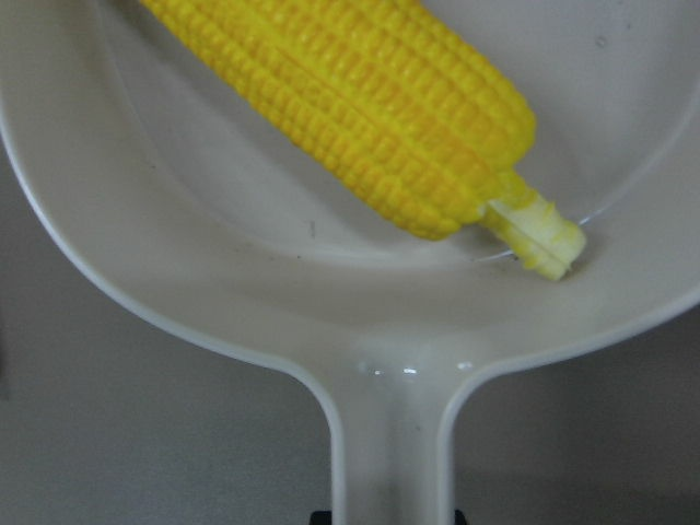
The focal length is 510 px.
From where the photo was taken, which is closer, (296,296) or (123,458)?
(296,296)

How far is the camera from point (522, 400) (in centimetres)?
20.4

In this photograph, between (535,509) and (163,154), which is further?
(535,509)

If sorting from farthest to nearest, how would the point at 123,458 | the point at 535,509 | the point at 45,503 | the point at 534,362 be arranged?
1. the point at 45,503
2. the point at 123,458
3. the point at 535,509
4. the point at 534,362

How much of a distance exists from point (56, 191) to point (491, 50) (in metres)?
0.140

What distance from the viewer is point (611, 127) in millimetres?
161

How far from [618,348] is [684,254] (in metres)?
0.073

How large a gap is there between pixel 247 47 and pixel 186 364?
15.6cm

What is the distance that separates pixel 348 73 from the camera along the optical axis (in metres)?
0.134

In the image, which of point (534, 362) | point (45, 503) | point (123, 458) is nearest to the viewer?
point (534, 362)

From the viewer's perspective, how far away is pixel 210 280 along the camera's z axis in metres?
0.162

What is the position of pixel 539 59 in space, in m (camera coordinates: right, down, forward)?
(0.060, -0.066, 0.162)

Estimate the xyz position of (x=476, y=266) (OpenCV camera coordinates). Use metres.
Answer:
(0.043, 0.000, 0.172)

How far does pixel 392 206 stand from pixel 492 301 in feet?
0.143

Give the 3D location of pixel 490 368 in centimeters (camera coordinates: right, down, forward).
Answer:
(3.5, 2.6, 12.7)

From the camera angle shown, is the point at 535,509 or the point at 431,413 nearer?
the point at 431,413

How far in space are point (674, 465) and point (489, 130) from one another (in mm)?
156

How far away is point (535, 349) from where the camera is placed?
0.127 meters

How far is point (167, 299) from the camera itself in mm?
144

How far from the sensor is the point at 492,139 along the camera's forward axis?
133mm

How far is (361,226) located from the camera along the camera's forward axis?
18.5 cm

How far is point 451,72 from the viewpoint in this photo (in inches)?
5.24

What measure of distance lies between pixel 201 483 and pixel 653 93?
0.257 metres
